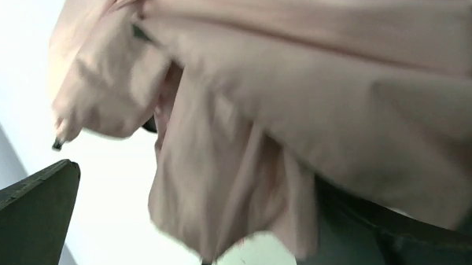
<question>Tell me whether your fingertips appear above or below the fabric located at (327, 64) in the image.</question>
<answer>Below.</answer>
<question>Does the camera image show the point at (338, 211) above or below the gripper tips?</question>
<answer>Below.</answer>
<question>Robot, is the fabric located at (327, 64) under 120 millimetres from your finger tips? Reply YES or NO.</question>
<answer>YES.</answer>
